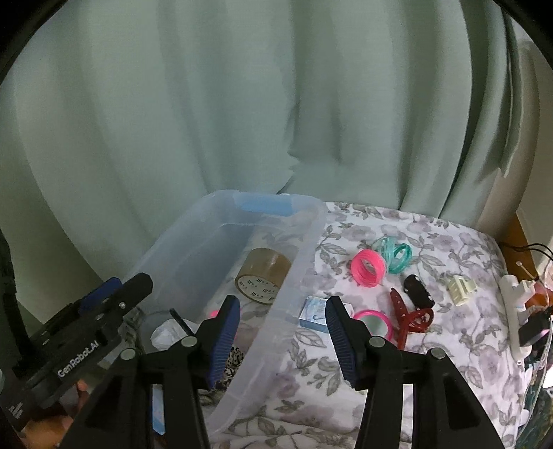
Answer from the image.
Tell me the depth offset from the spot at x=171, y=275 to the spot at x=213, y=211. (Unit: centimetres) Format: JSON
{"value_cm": 6.6}
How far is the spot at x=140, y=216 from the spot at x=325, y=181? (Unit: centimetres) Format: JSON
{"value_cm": 41.0}
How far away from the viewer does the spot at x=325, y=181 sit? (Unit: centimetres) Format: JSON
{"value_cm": 51.1}
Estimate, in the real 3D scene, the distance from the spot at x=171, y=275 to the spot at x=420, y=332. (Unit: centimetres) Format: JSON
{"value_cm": 38.2}
